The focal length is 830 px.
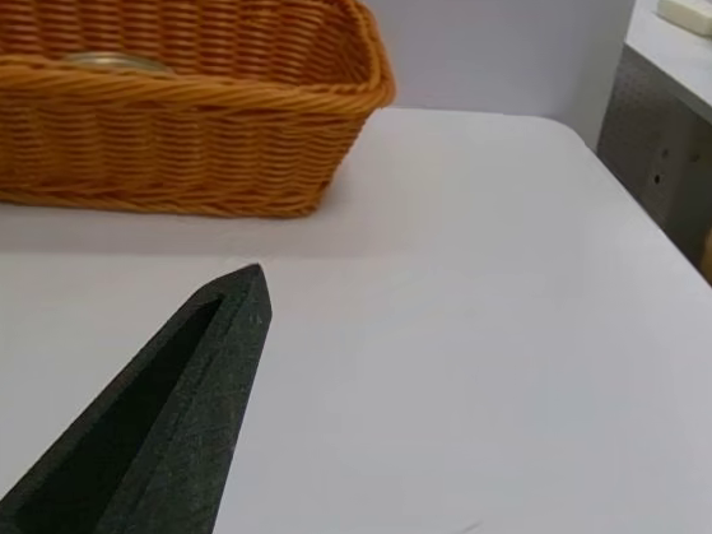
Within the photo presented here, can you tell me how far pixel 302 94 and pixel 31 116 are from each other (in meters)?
0.13

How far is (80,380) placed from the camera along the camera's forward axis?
363 mm

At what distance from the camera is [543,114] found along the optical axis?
0.68 m

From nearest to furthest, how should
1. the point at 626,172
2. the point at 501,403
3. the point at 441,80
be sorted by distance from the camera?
the point at 501,403
the point at 441,80
the point at 626,172

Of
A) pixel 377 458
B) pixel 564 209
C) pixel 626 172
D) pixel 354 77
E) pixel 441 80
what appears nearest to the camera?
pixel 377 458

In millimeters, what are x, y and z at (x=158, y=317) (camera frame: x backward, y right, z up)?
(-404, -89, -24)

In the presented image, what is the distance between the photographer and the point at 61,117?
42.5 centimetres

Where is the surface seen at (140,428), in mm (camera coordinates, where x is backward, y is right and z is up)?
(-92, -22, -17)

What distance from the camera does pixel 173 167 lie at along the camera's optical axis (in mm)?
455

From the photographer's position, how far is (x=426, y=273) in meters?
0.46

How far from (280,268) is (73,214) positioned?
0.12 meters

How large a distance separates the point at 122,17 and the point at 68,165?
15.6cm

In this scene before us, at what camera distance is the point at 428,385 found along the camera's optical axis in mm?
379

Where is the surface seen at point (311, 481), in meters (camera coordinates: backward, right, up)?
(-0.324, -0.016, -0.083)

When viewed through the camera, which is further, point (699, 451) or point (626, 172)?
point (626, 172)

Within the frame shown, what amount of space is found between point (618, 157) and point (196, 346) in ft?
3.38

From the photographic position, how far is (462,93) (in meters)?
0.66

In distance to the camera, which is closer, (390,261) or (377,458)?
(377,458)

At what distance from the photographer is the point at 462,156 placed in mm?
595

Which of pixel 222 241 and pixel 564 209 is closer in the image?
pixel 222 241

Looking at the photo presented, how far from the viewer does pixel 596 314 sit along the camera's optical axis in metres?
0.44

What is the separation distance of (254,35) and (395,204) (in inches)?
6.06

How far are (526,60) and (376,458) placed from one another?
1.363 ft
